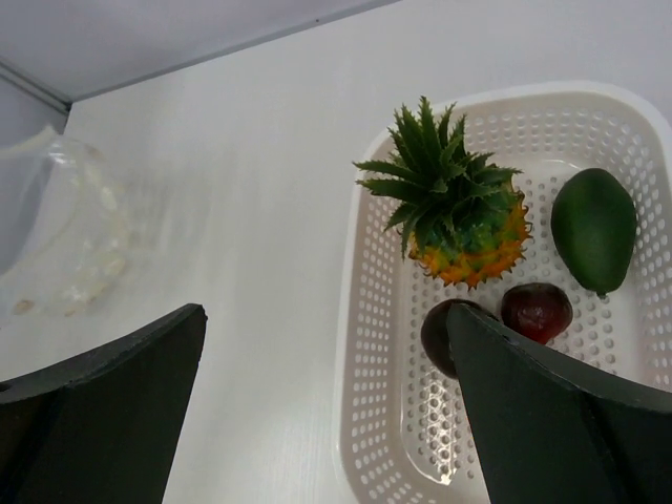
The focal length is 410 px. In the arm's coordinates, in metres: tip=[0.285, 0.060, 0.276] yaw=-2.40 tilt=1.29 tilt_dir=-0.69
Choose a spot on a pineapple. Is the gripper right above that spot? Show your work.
Pineapple: at (460, 212)
Going straight down, the gripper lands at: (442, 371)
Offset right in the picture ≈ 0.038 m
Offset up in the picture ≈ 0.092 m
Picture right, in the arm's axes = (cos(yaw), sin(yaw)) = (cos(-2.40), sin(-2.40)) = (-0.737, -0.675)
Picture up, in the arm's axes = (-sin(yaw), cos(yaw)) = (0.675, -0.737)
Move = offset right × picture right + offset up × picture up = 0.038 × (-0.737, -0.675) + 0.092 × (0.675, -0.737) = (0.034, -0.093) m
New position = tip + move = (0.285, 0.060) + (0.034, -0.093) = (0.319, -0.033) m
Length of the move = √(0.034² + (-0.093)²) = 0.099 m
Lined up (within 0.02 m)? 0.099 ≥ 0.02, so no
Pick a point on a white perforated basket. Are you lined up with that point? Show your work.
White perforated basket: at (406, 450)
Going straight down, the gripper lands at: (442, 371)
Offset right in the picture ≈ -0.047 m
Offset up in the picture ≈ -0.063 m
Picture right, in the arm's axes = (cos(yaw), sin(yaw)) = (cos(-2.40), sin(-2.40)) = (-0.737, -0.675)
Picture up, in the arm's axes = (-sin(yaw), cos(yaw)) = (0.675, -0.737)
Move = offset right × picture right + offset up × picture up = -0.047 × (-0.737, -0.675) + (-0.063) × (0.675, -0.737) = (-0.008, 0.078) m
New position = tip + move = (0.285, 0.060) + (-0.008, 0.078) = (0.277, 0.138) m
Length of the move = √((-0.008)² + 0.078²) = 0.078 m
Lined up (within 0.02 m)? 0.078 ≥ 0.02, so no
